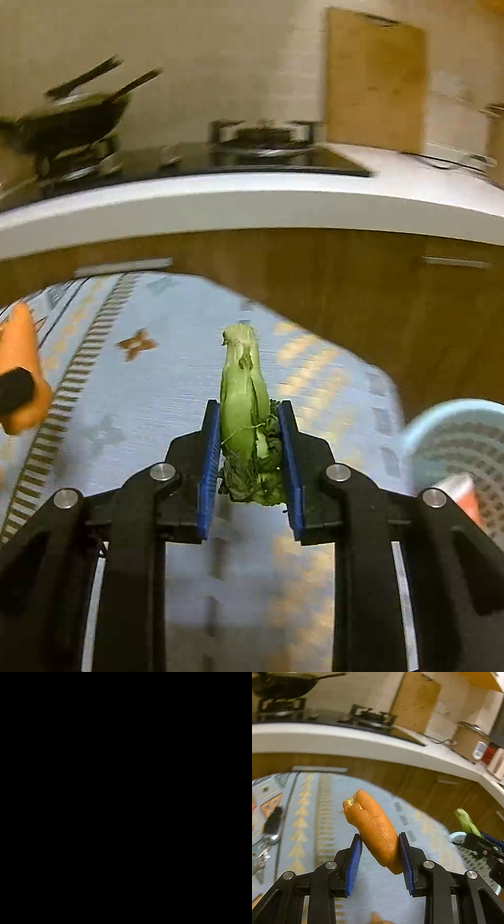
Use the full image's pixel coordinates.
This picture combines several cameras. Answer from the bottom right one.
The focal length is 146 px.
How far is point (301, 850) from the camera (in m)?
0.182
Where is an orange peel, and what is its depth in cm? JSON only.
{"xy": [372, 827], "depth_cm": 10.9}
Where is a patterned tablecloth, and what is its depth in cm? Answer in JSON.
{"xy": [319, 810], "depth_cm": 25.0}
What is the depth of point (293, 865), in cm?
16.0
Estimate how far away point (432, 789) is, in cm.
57.5
